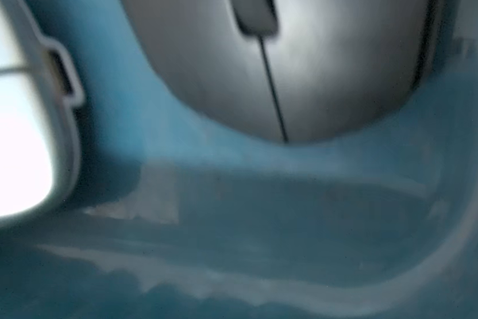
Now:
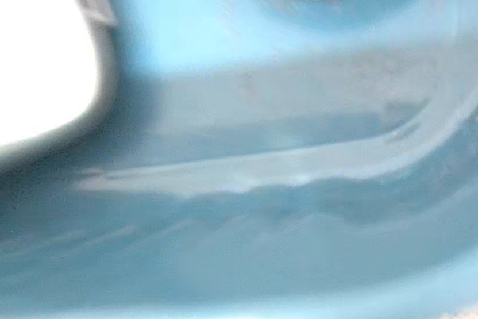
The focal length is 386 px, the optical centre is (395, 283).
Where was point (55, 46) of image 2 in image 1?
[19, 133]
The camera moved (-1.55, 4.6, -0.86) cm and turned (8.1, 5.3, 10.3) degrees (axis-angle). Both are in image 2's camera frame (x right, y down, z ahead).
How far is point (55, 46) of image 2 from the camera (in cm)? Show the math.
Same point in image 1: (19, 133)
Lens distortion: small, but non-square pixels can throw off triangulation
Depth by eye ~ 8.6 cm
